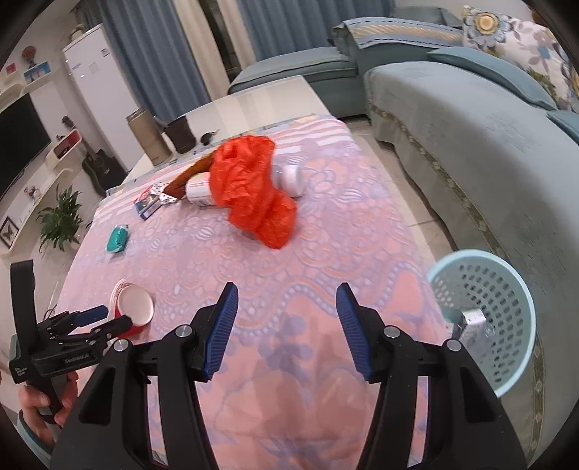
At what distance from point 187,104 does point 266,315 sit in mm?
2473

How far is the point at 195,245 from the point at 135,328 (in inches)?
5.48

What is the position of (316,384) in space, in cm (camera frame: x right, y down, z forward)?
(2.2, 11.7, 14.5)

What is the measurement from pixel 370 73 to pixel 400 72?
22.9cm

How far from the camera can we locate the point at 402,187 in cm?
79.0

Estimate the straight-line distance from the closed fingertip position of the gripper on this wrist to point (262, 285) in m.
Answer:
0.09

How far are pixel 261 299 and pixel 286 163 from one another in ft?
0.72

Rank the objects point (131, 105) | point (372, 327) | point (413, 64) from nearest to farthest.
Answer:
1. point (372, 327)
2. point (413, 64)
3. point (131, 105)

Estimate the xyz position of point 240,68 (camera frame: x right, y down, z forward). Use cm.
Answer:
(-48.1, -166.8, 173.9)

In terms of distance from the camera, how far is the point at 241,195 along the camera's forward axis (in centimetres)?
21.0

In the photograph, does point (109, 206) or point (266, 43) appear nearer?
point (109, 206)

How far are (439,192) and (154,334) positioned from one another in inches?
30.12

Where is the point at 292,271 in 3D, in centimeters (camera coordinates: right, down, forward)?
(0.4, 3.6, 21.8)

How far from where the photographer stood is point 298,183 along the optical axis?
26.6 cm

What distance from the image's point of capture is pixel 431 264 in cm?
57.0

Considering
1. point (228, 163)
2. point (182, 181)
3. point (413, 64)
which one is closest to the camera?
point (228, 163)

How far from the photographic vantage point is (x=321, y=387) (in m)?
0.14

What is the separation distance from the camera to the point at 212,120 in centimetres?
68.0

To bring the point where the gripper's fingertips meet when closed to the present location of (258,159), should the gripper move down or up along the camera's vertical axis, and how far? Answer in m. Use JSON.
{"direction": "up", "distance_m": 0.112}

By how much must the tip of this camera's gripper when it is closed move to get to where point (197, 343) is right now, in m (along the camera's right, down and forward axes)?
(-0.035, 0.003, -0.059)

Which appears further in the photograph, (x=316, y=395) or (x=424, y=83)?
(x=424, y=83)

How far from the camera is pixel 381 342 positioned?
2.81 inches

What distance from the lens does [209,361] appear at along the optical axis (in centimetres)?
6.4

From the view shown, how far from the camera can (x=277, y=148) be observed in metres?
0.38

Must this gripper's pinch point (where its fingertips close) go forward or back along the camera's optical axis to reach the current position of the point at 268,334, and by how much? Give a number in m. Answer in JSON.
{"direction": "forward", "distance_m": 0.054}

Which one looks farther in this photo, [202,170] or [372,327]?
[202,170]

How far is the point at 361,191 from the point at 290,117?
34.2cm
